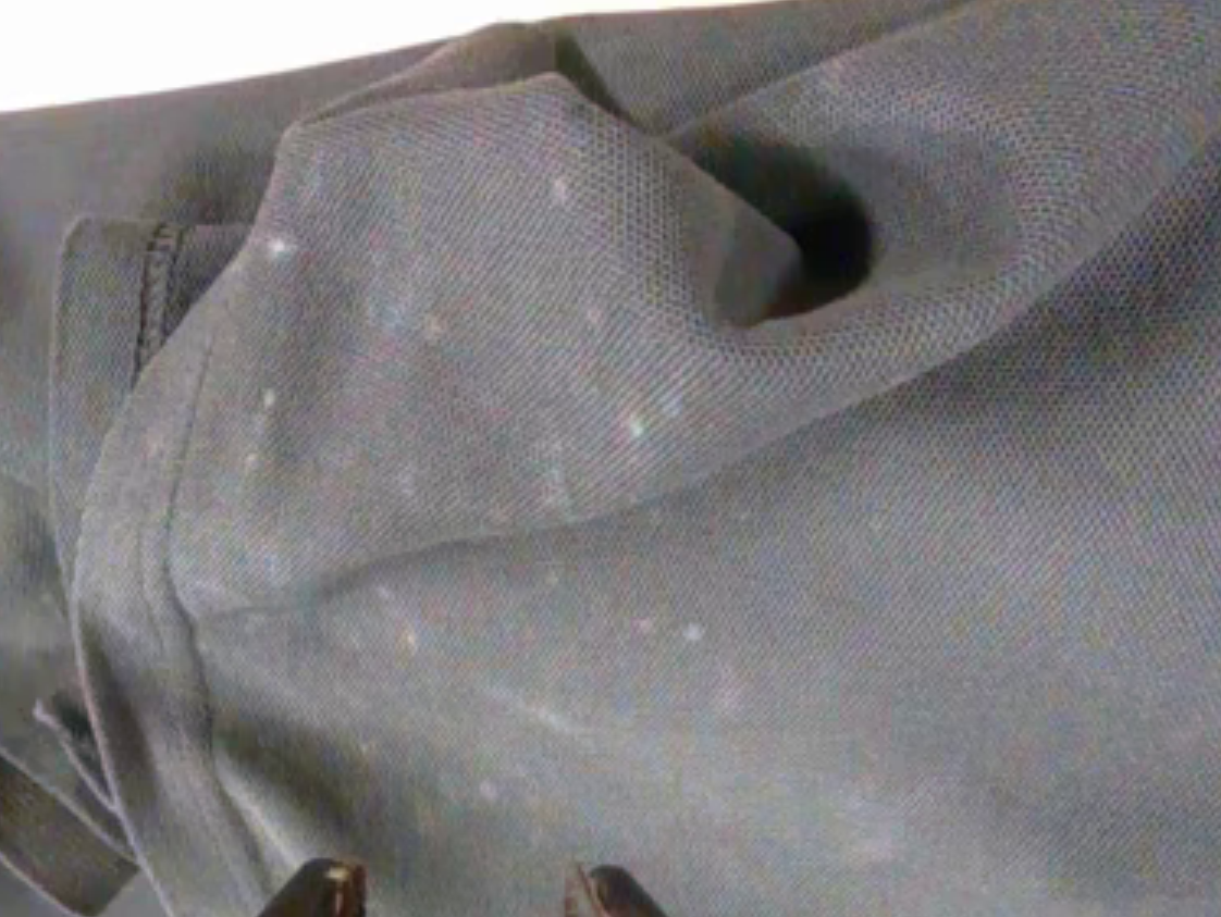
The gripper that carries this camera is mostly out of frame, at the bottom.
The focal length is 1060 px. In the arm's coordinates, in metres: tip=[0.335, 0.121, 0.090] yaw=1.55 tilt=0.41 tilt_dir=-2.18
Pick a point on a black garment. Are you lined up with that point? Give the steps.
Black garment: pixel (710, 510)
Going straight down, the gripper lands at: (631, 654)
Error right in the picture ≈ 0.011 m
Error up in the picture ≈ 0.023 m
Picture right, in the arm's axes = (cos(yaw), sin(yaw)) = (cos(1.55), sin(1.55)) = (0.021, 1.000)
Picture up, in the arm's axes = (-sin(yaw), cos(yaw)) = (-1.000, 0.021)
Move = error right · picture right + error up · picture up = 0.011 · (0.021, 1.000) + 0.023 · (-1.000, 0.021) = (-0.023, 0.011) m
Target = tip + move = (0.335, 0.121) + (-0.023, 0.011) = (0.312, 0.132) m
Distance to move = √((-0.023)² + 0.011²) = 0.025 m
Lined up (within 0.02 m)? 0.025 ≥ 0.02, so no
